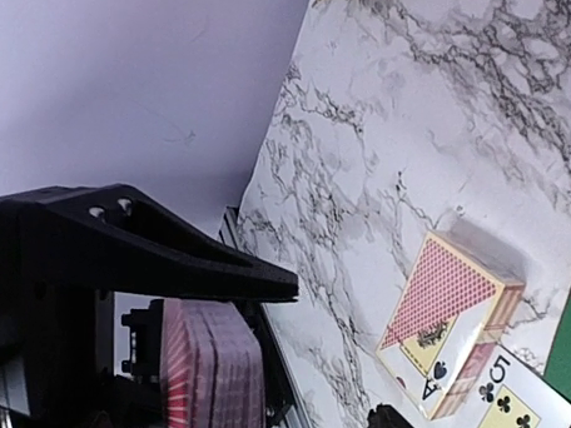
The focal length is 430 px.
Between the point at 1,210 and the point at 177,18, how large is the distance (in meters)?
0.421

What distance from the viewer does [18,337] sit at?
0.103 metres

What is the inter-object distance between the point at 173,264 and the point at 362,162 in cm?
25.4

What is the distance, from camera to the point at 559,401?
165 mm

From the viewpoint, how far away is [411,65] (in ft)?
0.965

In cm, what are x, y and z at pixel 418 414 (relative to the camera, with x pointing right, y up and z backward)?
(8.9, -12.8, -25.0)

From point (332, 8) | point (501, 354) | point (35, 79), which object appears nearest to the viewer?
point (501, 354)

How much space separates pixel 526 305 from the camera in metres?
0.195

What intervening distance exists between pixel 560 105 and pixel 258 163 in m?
0.396

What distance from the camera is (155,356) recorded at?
1.286 feet

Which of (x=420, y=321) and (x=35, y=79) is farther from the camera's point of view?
(x=35, y=79)

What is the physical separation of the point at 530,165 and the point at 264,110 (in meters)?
0.404

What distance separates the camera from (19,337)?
10.3cm

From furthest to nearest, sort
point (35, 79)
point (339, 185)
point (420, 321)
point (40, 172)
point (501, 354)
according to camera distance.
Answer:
point (40, 172)
point (35, 79)
point (339, 185)
point (420, 321)
point (501, 354)

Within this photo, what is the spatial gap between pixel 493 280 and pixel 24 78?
509mm

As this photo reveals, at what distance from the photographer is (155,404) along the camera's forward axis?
0.527ft

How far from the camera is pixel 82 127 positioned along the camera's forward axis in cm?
49.1

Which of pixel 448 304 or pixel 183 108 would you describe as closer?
pixel 448 304

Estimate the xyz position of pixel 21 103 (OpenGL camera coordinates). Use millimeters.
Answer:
(-317, 137, -443)

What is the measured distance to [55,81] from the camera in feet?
1.458

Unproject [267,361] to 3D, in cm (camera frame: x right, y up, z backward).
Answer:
(-1.7, -15.5, -43.9)

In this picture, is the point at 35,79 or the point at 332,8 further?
the point at 35,79

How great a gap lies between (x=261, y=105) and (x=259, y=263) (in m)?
0.445
